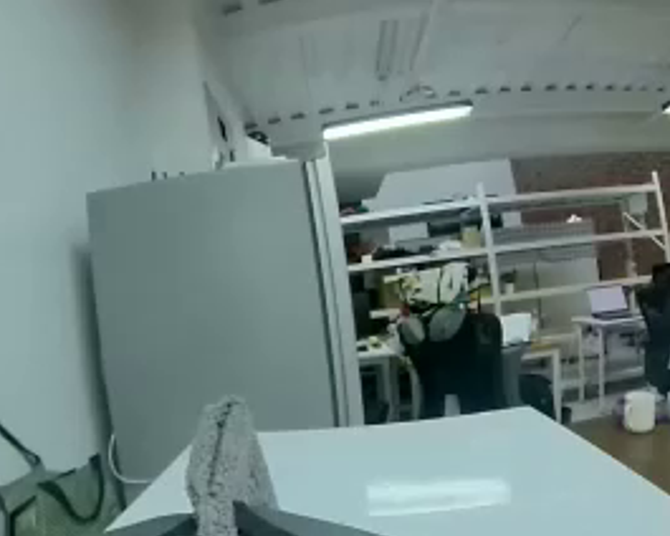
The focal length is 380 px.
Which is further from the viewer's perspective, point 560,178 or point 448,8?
point 560,178

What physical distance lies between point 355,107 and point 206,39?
8.078 ft

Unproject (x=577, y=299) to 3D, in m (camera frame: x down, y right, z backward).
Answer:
(0.265, 2.448, -3.757)

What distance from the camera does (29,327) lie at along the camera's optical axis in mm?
662

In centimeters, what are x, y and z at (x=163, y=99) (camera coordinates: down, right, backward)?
(-79.1, -74.1, -157.2)

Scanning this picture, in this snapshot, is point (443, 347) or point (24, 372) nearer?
point (24, 372)

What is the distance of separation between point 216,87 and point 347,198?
251.0 centimetres

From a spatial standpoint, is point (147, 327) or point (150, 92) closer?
point (147, 327)

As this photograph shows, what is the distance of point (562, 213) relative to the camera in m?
4.144

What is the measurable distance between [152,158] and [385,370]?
2.440 metres

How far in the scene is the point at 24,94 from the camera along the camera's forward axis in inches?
29.35

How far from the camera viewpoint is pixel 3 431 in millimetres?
522

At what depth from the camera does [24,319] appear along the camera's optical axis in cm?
65.0

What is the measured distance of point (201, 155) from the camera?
1562mm

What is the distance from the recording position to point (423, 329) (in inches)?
73.56

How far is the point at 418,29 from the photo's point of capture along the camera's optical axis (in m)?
2.860

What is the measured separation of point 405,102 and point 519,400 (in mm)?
3125

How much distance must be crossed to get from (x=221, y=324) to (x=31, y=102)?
78.6 cm

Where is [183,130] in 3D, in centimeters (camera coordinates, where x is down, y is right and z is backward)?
(-62.6, -63.9, -156.7)

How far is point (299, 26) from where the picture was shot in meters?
2.412

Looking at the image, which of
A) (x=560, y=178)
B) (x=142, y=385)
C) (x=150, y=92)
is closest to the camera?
(x=142, y=385)

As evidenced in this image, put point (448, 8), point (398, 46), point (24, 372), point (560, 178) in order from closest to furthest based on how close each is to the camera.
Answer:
point (24, 372)
point (448, 8)
point (398, 46)
point (560, 178)

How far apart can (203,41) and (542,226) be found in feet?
12.200
